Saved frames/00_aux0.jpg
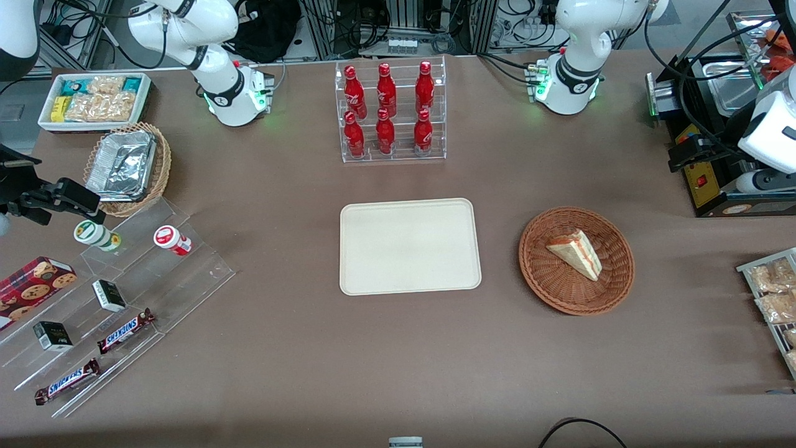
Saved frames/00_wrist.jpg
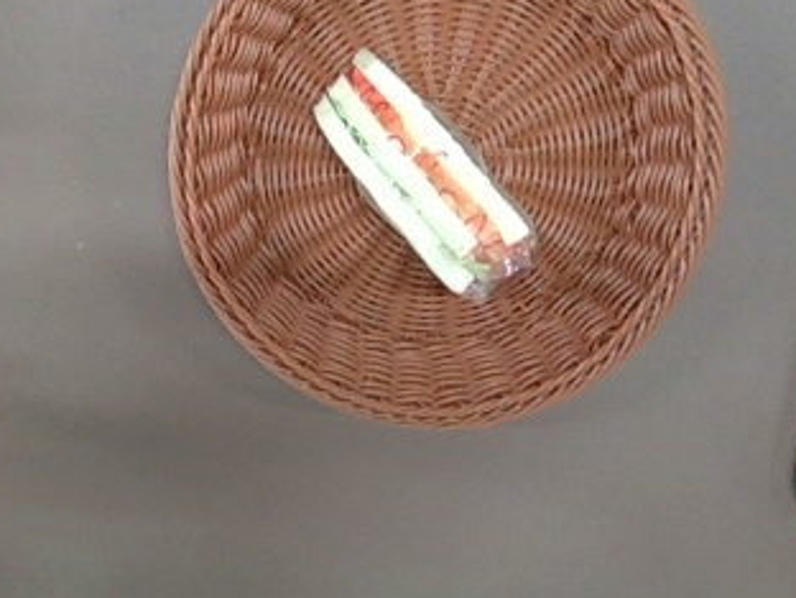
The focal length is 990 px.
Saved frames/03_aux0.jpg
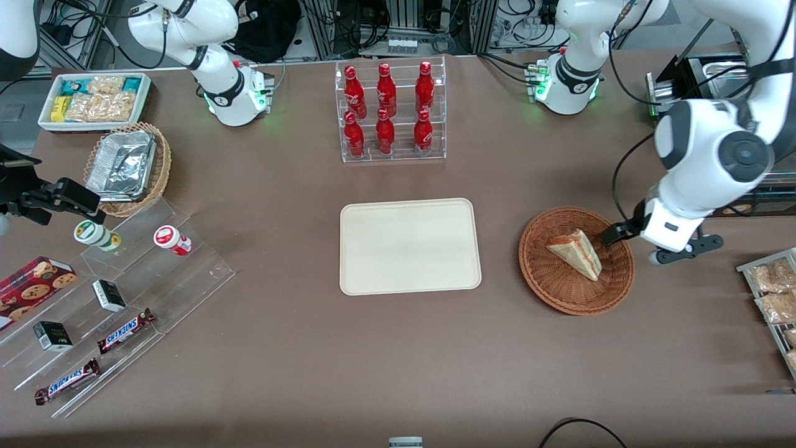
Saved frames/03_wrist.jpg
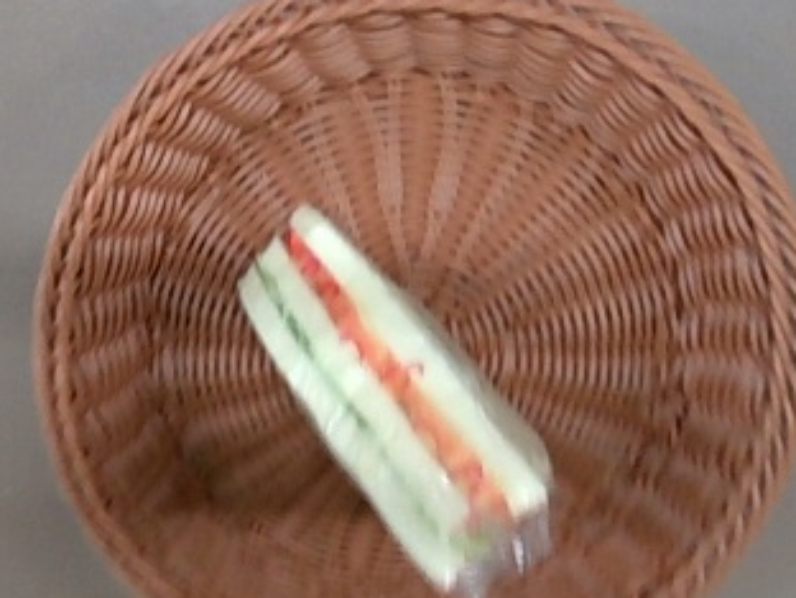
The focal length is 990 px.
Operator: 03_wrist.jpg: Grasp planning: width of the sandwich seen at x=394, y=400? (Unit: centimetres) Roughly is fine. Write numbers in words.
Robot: six centimetres
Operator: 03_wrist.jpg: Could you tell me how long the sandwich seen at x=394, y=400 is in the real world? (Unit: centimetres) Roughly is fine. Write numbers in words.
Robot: fifteen centimetres
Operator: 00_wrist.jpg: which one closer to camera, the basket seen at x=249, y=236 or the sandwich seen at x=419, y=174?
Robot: the sandwich
